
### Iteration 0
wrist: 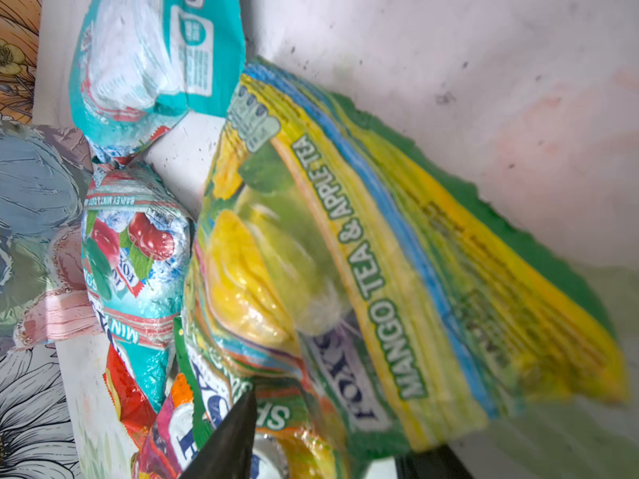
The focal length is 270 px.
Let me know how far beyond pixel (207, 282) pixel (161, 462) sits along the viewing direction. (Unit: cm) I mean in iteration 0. about 7.9cm

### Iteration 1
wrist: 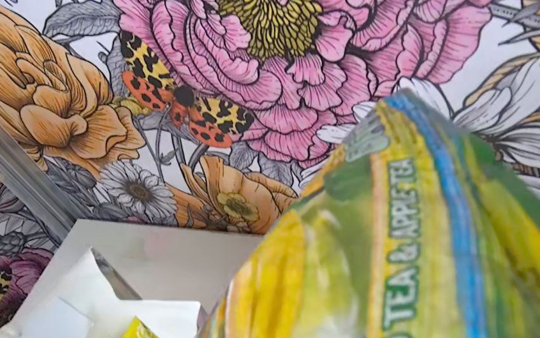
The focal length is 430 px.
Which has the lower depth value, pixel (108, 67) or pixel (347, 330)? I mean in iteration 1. pixel (347, 330)
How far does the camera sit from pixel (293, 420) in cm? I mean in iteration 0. about 9.6cm
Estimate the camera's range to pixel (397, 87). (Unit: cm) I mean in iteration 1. about 39.2cm
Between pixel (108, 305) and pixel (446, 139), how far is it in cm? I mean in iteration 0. about 21.4cm
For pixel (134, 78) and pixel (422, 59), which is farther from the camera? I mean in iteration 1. pixel (134, 78)
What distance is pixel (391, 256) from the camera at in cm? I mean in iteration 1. about 8.1cm
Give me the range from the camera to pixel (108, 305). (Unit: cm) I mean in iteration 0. about 17.9cm
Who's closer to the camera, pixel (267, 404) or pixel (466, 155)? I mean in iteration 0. pixel (466, 155)
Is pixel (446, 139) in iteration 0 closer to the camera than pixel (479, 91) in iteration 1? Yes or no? yes
